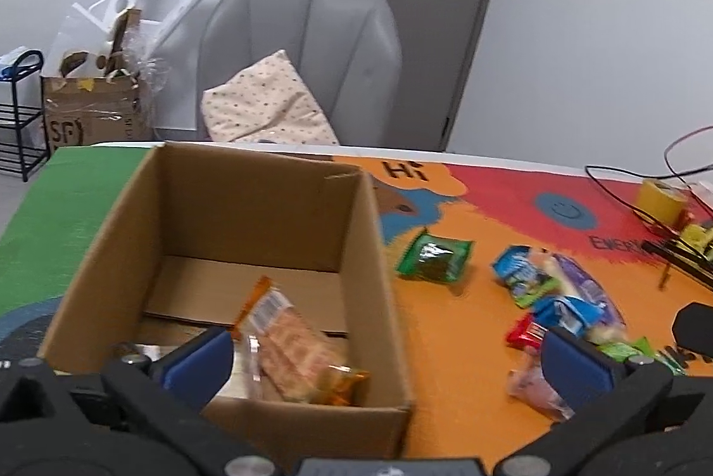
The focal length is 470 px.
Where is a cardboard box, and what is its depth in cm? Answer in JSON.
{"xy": [201, 219], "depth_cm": 33.7}
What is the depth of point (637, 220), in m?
0.637
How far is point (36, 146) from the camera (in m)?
1.614
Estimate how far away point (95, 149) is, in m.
0.474
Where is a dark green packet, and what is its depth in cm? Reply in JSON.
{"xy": [433, 259], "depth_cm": 40.1}
